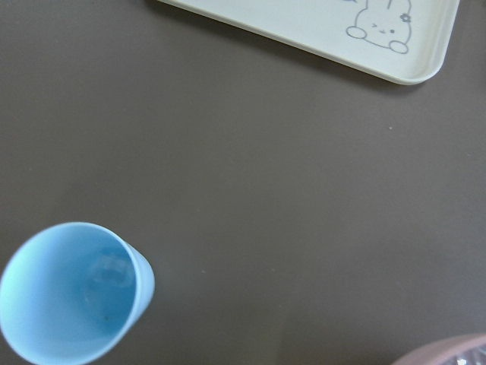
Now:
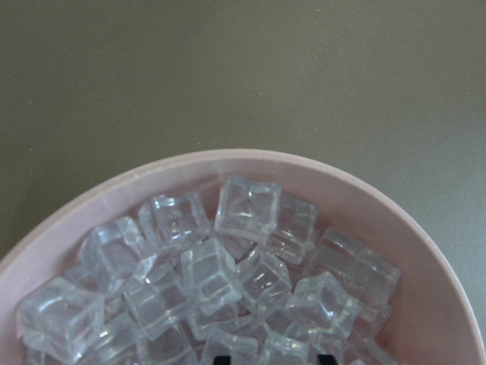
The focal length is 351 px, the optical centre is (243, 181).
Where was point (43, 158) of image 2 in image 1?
[287, 316]
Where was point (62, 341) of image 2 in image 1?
out of view
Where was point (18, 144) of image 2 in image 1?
[268, 307]
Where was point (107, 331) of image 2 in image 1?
out of view
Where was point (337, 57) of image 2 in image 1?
out of view
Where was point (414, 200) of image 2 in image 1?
out of view
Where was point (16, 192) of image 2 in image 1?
[274, 346]
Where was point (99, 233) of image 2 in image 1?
out of view
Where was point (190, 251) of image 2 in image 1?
out of view
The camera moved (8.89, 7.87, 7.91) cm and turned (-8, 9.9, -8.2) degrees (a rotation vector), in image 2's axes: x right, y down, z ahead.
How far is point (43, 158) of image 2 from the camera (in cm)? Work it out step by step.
Match in image 1: (287, 316)
Lens distortion: small
Corrected for the turn = (287, 316) rotated by (8, -9.9, 8.2) degrees = (210, 262)
Parallax in x = 210 - 43 = 167 px
Pixels from centre = 210 - 243 = -33 px
Depth = (focal length * move right - pixels from centre * move ahead) / parallax = (351 * 8.89 - (-33) * 7.91) / 167 = (3120.39 - (-261.03)) / 167 = 3381.42 / 167 = 20.2 cm
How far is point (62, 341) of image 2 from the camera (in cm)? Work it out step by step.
Match in image 1: out of view, so can't triangulate
Depth ~ 13.2 cm
